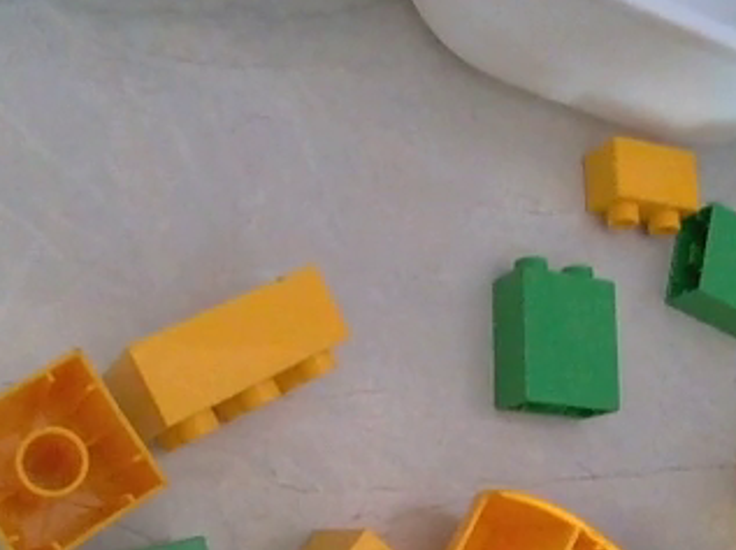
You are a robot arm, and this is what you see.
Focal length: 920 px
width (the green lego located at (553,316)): 4 cm.
